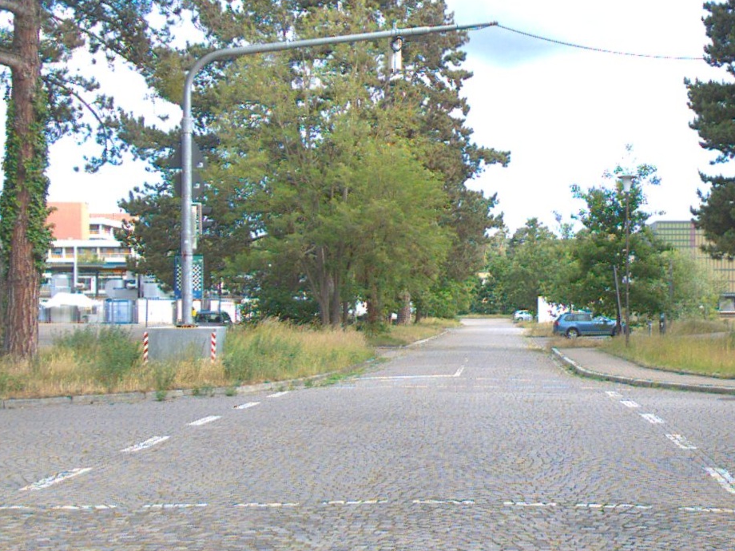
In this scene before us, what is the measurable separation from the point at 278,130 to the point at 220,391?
116 ft

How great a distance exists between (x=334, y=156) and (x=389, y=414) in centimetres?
3927

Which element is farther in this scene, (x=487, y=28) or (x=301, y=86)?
(x=301, y=86)

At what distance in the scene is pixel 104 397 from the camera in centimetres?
2246

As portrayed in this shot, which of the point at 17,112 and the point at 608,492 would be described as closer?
the point at 608,492

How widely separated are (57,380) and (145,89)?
26.6 ft

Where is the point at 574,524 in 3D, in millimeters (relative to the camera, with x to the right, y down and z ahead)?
(1505, 1734, 9300)

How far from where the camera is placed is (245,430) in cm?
1650

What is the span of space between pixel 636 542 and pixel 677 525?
0.92 metres

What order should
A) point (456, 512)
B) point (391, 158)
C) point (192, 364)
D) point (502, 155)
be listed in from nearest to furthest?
1. point (456, 512)
2. point (192, 364)
3. point (391, 158)
4. point (502, 155)

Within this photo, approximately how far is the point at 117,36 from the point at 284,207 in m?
25.7

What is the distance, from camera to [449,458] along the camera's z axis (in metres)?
12.8

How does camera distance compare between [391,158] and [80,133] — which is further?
[391,158]

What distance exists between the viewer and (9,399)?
21.9 meters

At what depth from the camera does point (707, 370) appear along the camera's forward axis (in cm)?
2893

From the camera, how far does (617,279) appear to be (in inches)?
1993

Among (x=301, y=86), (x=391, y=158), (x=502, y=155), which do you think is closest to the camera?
(x=391, y=158)

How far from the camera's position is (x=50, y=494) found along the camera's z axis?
11.2 metres

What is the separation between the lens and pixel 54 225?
2711 centimetres

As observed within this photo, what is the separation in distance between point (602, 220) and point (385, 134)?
12.5 meters

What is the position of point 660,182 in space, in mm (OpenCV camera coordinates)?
(11959, -3654, 51969)

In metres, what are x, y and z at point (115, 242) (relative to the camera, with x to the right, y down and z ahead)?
(-12.17, -1.52, 64.69)

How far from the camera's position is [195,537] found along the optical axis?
8.90 metres
